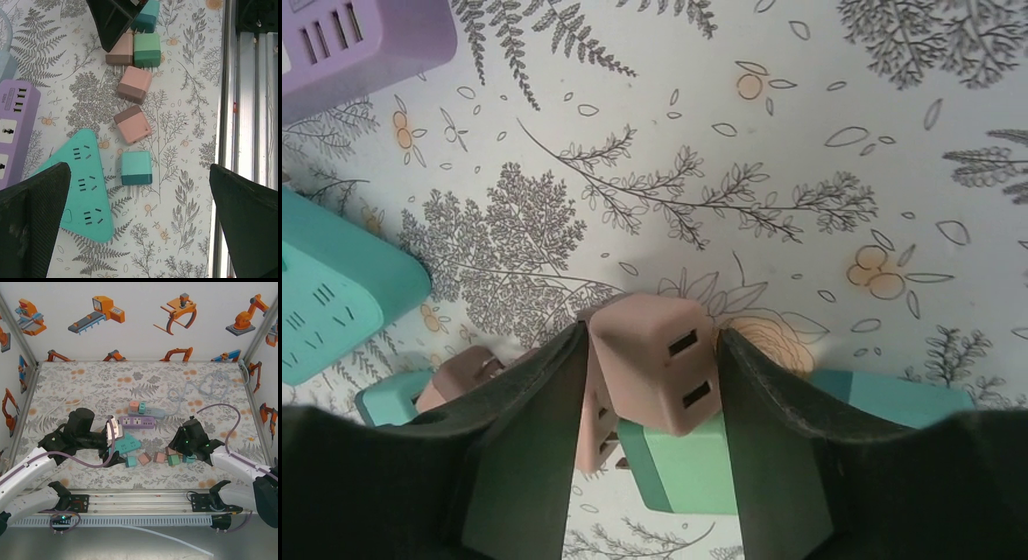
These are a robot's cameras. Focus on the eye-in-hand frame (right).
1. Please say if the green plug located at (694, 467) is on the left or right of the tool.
The answer is right.
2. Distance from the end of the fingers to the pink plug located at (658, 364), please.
1.5 cm, roughly.
